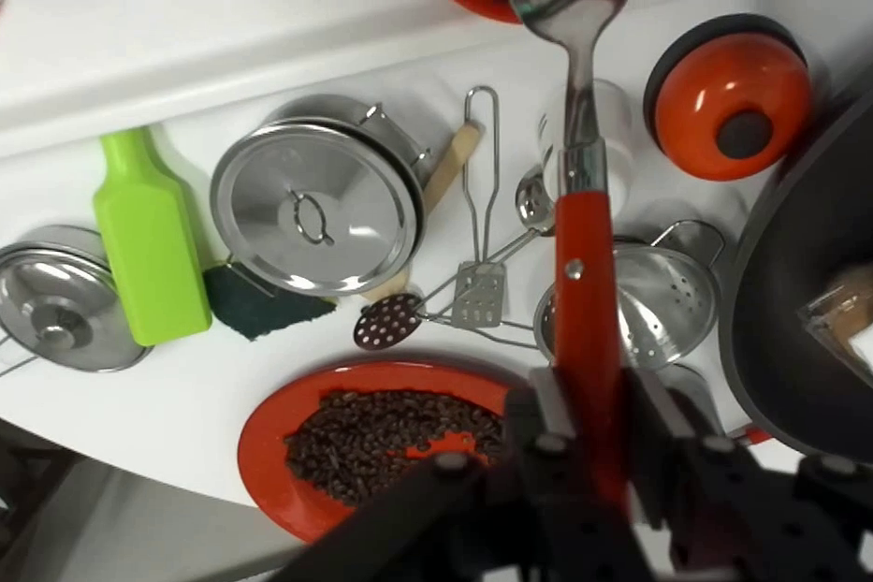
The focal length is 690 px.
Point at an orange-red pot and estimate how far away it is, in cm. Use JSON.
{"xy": [730, 105], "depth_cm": 29.0}
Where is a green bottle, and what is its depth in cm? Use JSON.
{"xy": [150, 244], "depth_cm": 36.3}
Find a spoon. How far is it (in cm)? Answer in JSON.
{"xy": [588, 282], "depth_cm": 16.8}
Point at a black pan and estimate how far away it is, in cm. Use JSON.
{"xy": [800, 309], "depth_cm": 37.3}
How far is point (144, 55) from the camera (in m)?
0.325
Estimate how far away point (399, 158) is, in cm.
31.7
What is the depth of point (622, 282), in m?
0.372
